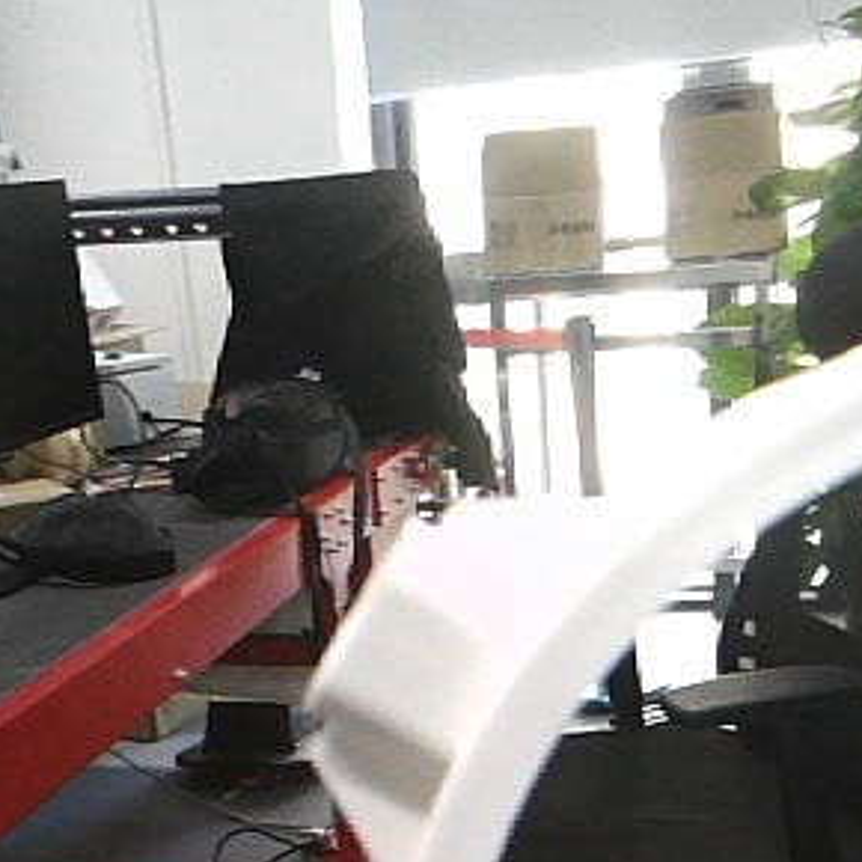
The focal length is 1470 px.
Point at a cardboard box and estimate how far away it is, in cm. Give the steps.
Location: (542, 170)
Edges: (539, 132), (544, 269)
Span in the image = sqrt((544 - 539)^2 + (269 - 132)^2) = 137 px
Physical span: about 26.8 cm
Distance from the camera = focal length * physical span / span in the image = 1470 * 26.8 / 137 = 287.6 cm
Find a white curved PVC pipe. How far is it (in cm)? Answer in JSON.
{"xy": [500, 607], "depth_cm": 9.6}
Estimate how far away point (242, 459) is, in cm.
201.9
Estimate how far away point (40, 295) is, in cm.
183.0
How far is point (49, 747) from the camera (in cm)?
136.9
